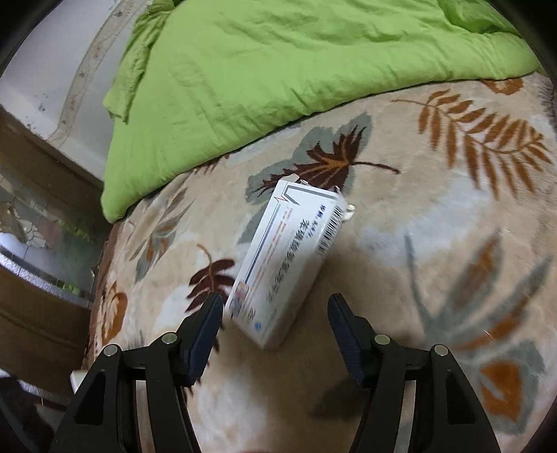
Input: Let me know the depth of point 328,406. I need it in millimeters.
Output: 98 mm, roughly.
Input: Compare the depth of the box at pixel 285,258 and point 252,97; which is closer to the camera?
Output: The box at pixel 285,258 is closer.
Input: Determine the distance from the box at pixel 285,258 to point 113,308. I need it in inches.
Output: approx 14.5 in
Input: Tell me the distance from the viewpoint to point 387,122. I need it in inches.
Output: Depth: 6.3 in.
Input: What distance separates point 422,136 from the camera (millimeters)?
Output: It's roughly 135 mm from the lens.
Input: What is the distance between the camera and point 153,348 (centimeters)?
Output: Close to 6.6 cm.
